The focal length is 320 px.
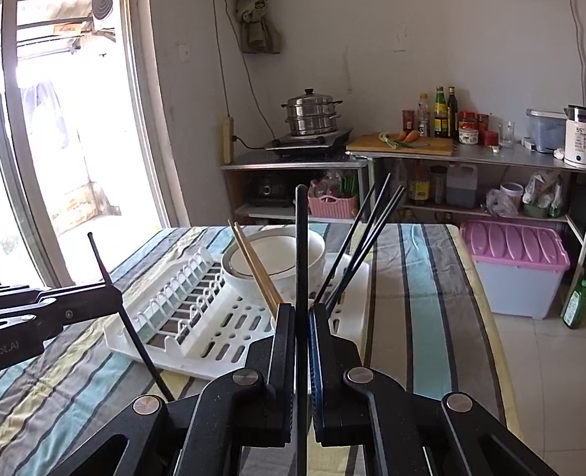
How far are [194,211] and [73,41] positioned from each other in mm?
2694

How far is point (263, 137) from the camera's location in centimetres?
181.6

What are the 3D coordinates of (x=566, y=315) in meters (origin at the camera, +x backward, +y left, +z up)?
(-1.036, -1.263, -0.368)

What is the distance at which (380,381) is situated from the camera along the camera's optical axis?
7.6 centimetres

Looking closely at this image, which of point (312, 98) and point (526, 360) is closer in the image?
point (526, 360)

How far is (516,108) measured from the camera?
1187 mm

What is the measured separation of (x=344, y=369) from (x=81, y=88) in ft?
10.966

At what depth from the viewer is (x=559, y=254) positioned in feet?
3.374

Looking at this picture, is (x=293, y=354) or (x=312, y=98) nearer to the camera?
(x=293, y=354)

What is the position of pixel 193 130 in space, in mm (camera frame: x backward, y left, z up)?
(-1365, 462, 494)

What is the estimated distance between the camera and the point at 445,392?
0.946 feet

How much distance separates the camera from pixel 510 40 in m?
1.057

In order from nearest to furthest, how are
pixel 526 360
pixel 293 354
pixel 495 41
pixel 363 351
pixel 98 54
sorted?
1. pixel 293 354
2. pixel 363 351
3. pixel 526 360
4. pixel 495 41
5. pixel 98 54

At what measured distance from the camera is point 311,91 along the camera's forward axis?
4.655 ft

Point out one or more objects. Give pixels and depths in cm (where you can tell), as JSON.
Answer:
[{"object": "pink-lidded storage bin", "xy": [515, 269], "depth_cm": 107.6}, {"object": "rack", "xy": [197, 331], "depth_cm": 42.1}, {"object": "green bottle", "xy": [577, 303]}]

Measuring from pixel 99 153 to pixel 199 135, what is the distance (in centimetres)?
214.8

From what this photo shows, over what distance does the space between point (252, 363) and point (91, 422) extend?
0.366 m

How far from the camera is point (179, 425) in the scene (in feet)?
0.217
